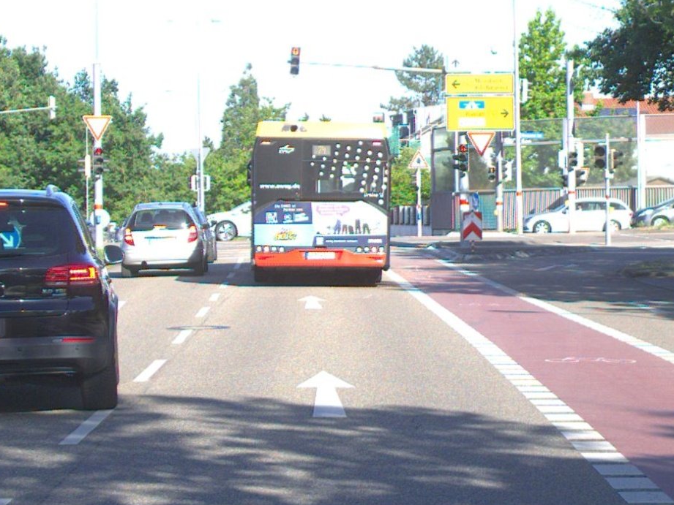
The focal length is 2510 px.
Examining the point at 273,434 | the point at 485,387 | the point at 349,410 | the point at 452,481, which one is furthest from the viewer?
the point at 485,387

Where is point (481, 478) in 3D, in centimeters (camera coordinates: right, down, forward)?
(83, 129, 1444)

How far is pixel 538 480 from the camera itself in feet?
46.3

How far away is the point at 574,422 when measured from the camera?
17778 millimetres

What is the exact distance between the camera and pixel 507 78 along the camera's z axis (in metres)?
73.5

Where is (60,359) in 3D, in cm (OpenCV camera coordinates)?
(-192, 74, 1749)

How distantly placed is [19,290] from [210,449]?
7.93 feet

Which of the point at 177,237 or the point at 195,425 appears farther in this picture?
the point at 177,237

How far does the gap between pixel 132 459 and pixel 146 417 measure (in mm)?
2821

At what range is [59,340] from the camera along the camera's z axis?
17.5m

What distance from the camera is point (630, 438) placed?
16542 mm

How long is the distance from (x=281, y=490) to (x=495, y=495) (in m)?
1.16

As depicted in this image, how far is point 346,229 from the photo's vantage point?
1793 inches

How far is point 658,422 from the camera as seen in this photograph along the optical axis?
17.7 meters

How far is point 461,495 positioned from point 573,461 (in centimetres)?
183

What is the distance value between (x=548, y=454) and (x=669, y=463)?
2.99 feet

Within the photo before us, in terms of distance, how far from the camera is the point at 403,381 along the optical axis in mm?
21619

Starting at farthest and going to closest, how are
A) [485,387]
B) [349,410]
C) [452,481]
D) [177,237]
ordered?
[177,237] > [485,387] > [349,410] > [452,481]

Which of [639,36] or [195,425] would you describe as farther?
[639,36]

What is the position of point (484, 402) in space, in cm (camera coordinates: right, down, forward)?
(115, 116, 1951)

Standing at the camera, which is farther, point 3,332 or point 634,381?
point 634,381

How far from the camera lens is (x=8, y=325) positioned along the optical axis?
17.3 m

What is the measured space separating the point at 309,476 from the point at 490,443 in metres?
2.22
